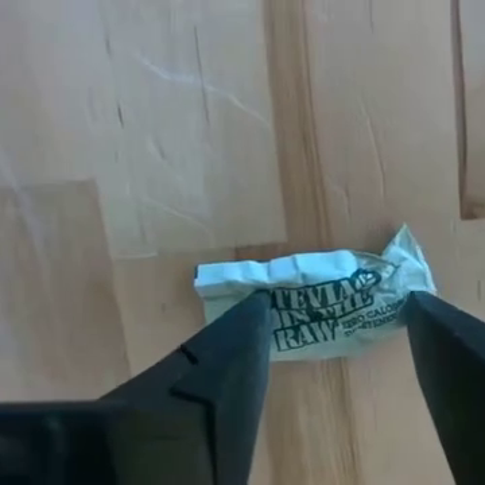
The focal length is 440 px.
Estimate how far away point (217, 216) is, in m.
0.10
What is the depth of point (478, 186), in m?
0.10
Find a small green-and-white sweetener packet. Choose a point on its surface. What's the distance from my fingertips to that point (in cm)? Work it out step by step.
Where the fingertips would meet: pixel (349, 316), depth ~ 10.9 cm
Small green-and-white sweetener packet: pixel (341, 288), depth ~ 10.0 cm
Forward = object depth - fingertip depth = 10.0 - 10.9 = -0.9 cm
Right of the fingertips ~ -0.3 cm
Down from the fingertips ~ -0.8 cm
Straight-line distance = sqrt(forward**2 + right**2 + down**2) = sqrt((-0.9)**2 + (-0.3)**2 + (-0.8)**2) = 1.2 cm
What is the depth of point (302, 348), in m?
0.10
